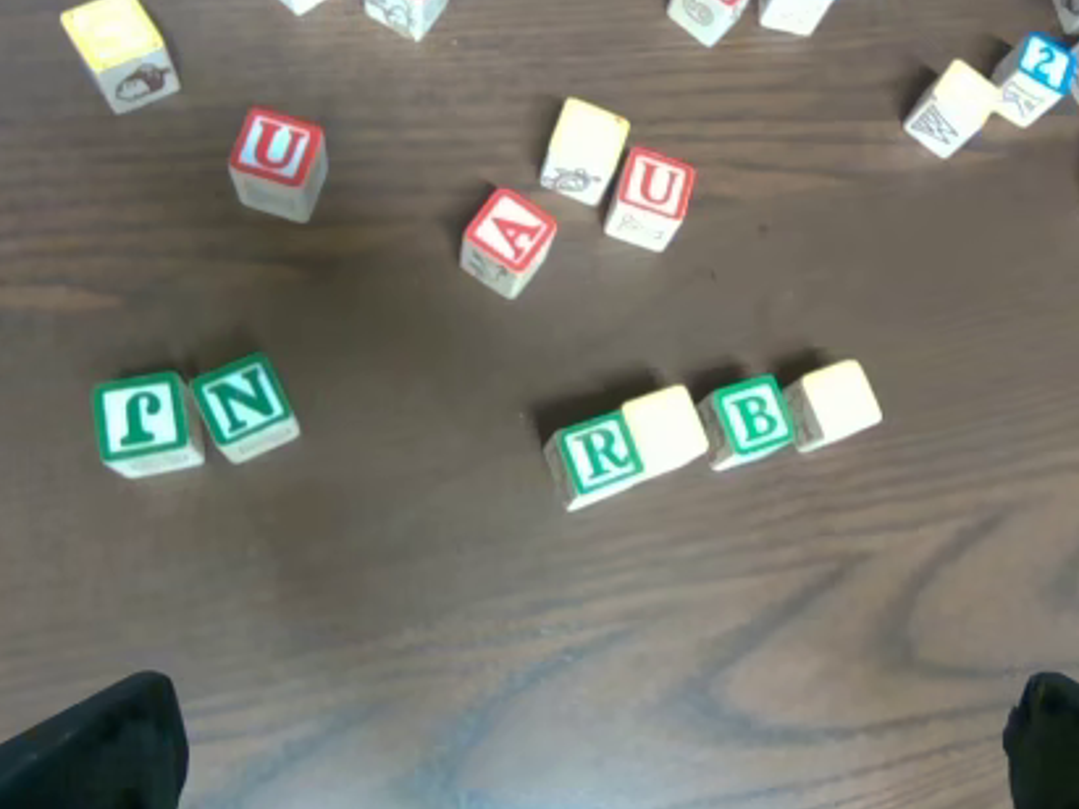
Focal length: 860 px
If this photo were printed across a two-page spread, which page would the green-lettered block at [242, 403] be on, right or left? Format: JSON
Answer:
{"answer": "left"}
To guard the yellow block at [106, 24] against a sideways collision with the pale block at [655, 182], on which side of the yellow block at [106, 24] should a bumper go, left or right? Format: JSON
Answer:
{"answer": "right"}
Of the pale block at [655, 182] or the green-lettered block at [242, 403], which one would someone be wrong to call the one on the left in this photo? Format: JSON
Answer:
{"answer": "the pale block"}
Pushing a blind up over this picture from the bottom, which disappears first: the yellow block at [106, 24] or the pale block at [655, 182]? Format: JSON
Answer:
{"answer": "the pale block"}
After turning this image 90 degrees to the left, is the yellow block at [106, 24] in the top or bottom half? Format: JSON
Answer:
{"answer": "bottom"}
